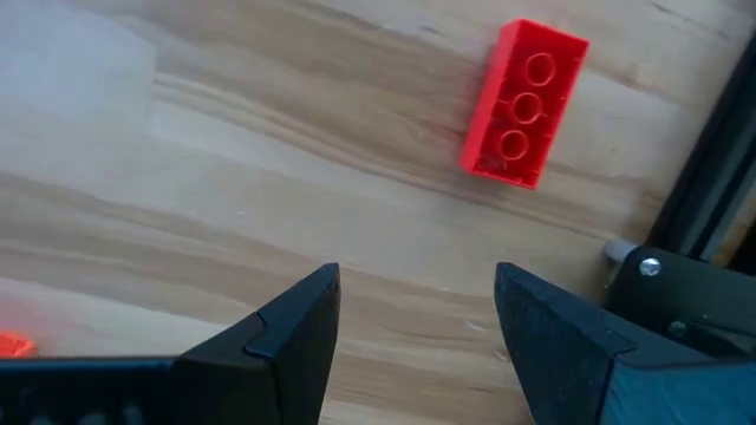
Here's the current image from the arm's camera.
Query: When passing the red block at pixel (539, 53) over to the small orange block at pixel (17, 346), does the object travel rightward in the photo?
Result: no
Query: Using top-left origin pixel coordinates, which of the small orange block at pixel (17, 346) or the red block at pixel (539, 53) has the minimum vertical coordinate?
Result: the red block
Query: If you spun the picture half a turn, which of the red block at pixel (539, 53) or the small orange block at pixel (17, 346) would sit higher in the frame?
Result: the small orange block
Query: Listing them right to left as the camera sees them, which should I name first, the red block at pixel (539, 53) or the small orange block at pixel (17, 346)?
Result: the red block
